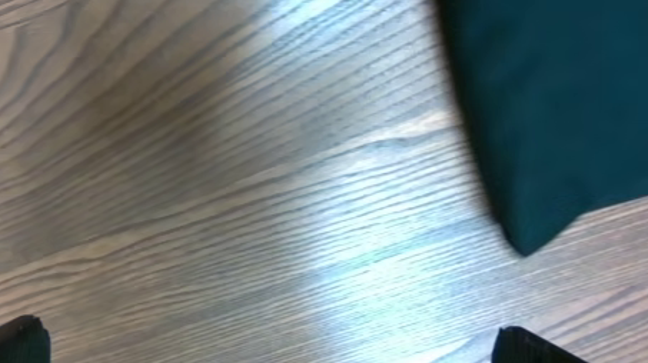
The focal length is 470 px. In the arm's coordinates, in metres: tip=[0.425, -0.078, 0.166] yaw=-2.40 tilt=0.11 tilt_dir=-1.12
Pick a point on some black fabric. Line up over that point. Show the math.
Black fabric: pixel (584, 0)
Going straight down, the gripper lands at: (262, 132)
Offset right in the picture ≈ 0.163 m
Offset up in the picture ≈ 0.070 m
Picture right, in the arm's axes = (cos(yaw), sin(yaw)) = (cos(-2.40), sin(-2.40)) = (-0.737, -0.675)
Picture up, in the arm's axes = (-sin(yaw), cos(yaw)) = (0.675, -0.737)
Move = offset right × picture right + offset up × picture up = 0.163 × (-0.737, -0.675) + 0.070 × (0.675, -0.737) = (-0.073, -0.162) m
New position = tip + move = (0.425, -0.078) + (-0.073, -0.162) = (0.352, -0.240) m
Length of the move = √((-0.073)² + (-0.162)²) = 0.178 m
Lined up already (within 0.02 m)? 0.178 ≥ 0.02, so no
